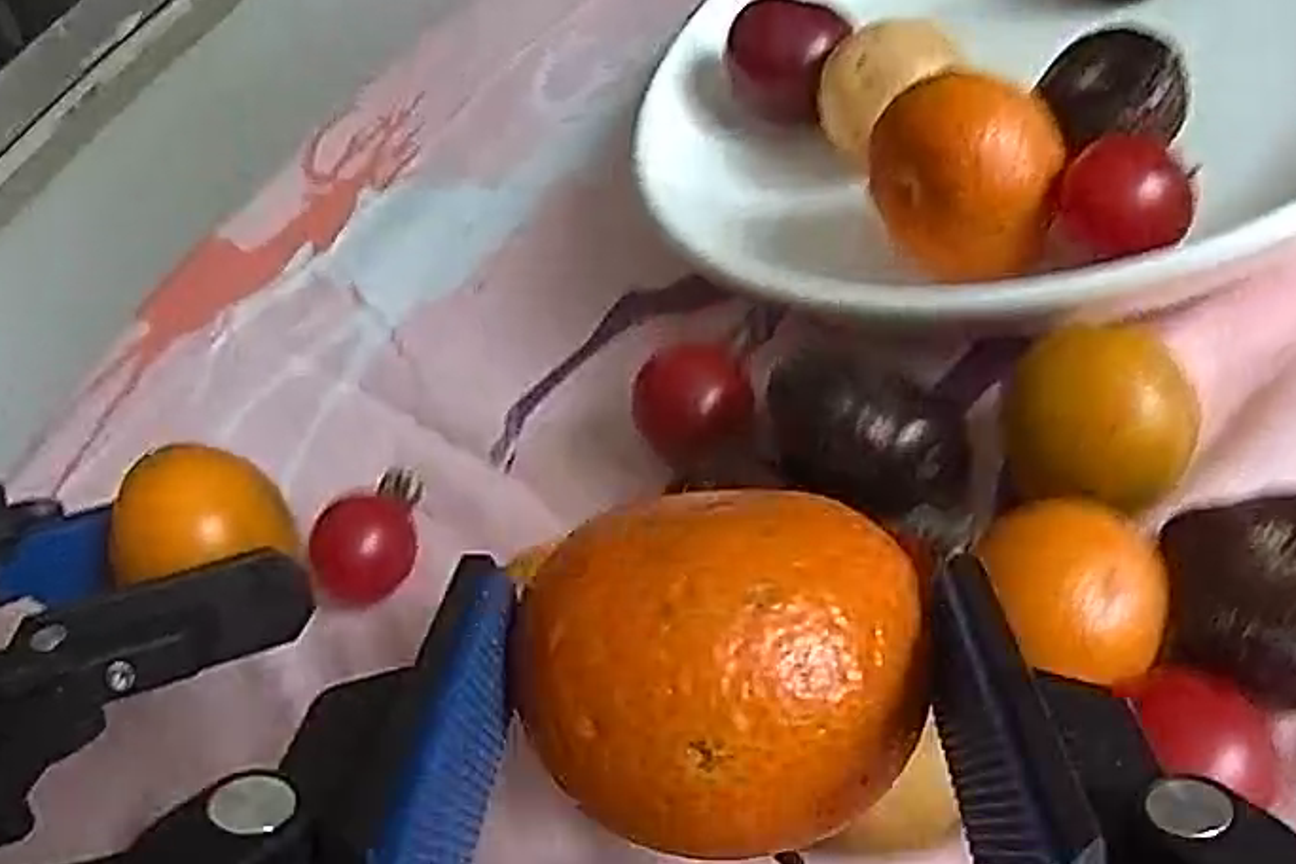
Is the sign of range_to(the orange seen at (x=722, y=654)) minus range_to(the dark brown fruit seen at (x=1291, y=594)) positive or negative? -> Negative
If something were placed exactly halfway between the orange seen at (x=722, y=654) and the tomato seen at (x=1122, y=192), would it appear to the right of the orange seen at (x=722, y=654)? -> Yes
After turning the picture upside down, would the orange seen at (x=722, y=654) end up nearer the bottom edge than the tomato seen at (x=1122, y=192)? -> No
From the camera's view, would pushing the orange seen at (x=722, y=654) on its right side make it slide toward the dark brown fruit seen at (x=1291, y=594)? -> No
Rotate the picture 90 degrees clockwise: which edge, bottom or top, is the dark brown fruit seen at (x=1291, y=594) now closer to? -> Bottom
Scanning the photo from top to bottom, which of the dark brown fruit seen at (x=1291, y=594) or the tomato seen at (x=1122, y=192) would you reach first? -> The tomato
